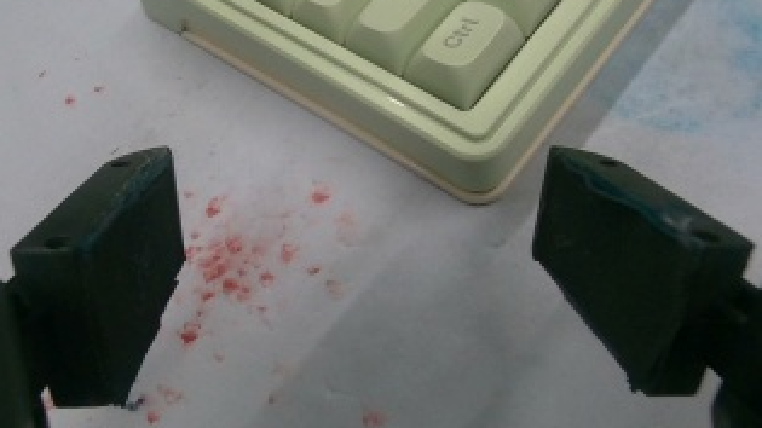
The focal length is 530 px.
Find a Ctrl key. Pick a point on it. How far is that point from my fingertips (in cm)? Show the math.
Where the fingertips would meet: pixel (355, 193), depth ≈ 10.8 cm
Ctrl key: pixel (468, 51), depth ≈ 11.3 cm
Ahead = object depth - fingertip depth = 11.3 - 10.8 = 0.5 cm
Right of the fingertips ≈ 2.5 cm
Down from the fingertips ≈ -3.1 cm
Total distance = √(ahead² + right² + down²) = √(0.5² + 2.5² + (-3.1)²) = 4.0 cm
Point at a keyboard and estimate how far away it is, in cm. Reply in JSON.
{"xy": [436, 32], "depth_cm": 11.8}
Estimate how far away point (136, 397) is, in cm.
13.4
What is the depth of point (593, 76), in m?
0.13
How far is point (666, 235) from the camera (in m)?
0.07
